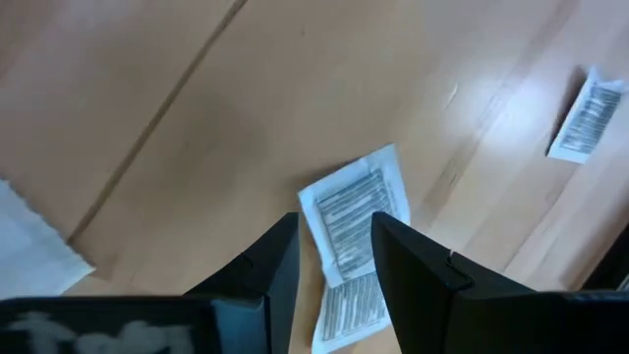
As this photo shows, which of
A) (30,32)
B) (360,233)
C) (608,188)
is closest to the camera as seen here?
(30,32)

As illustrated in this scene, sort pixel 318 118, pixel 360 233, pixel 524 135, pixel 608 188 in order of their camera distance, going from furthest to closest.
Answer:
pixel 608 188 > pixel 524 135 > pixel 360 233 > pixel 318 118

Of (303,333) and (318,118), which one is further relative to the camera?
(303,333)

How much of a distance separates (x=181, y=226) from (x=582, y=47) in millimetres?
228

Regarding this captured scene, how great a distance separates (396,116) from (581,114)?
143 mm

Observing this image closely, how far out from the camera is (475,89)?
0.503 ft

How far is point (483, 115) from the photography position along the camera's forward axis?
16.1 centimetres

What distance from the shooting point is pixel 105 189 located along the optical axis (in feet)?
0.32

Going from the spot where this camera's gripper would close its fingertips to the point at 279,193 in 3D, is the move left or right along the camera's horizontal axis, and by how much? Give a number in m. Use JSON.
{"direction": "left", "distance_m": 0.023}

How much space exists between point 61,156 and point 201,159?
0.04m

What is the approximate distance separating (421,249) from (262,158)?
6.4 cm

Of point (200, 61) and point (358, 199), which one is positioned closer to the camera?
point (200, 61)

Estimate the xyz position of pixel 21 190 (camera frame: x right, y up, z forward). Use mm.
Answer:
(-82, -4, 89)

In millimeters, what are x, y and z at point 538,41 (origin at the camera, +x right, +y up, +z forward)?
(115, 68, 162)

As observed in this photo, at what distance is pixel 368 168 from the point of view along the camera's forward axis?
0.14m

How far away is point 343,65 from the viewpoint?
4.69 inches

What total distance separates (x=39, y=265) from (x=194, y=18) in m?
0.09

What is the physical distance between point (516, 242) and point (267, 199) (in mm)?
183

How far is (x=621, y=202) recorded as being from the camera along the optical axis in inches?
10.53

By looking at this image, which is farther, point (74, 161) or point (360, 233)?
point (360, 233)

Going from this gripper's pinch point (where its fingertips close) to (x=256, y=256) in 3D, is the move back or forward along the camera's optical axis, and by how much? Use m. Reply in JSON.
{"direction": "back", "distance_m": 0.036}

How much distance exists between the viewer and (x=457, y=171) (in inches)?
6.53

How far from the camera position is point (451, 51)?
0.14 m

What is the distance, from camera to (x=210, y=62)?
0.327ft

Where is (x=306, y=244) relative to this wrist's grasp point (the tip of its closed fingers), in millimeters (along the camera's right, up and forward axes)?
(-13, -11, 29)

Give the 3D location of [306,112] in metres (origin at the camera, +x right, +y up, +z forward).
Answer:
(-0.002, 0.023, 0.119)

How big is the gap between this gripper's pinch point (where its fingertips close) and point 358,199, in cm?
3.2
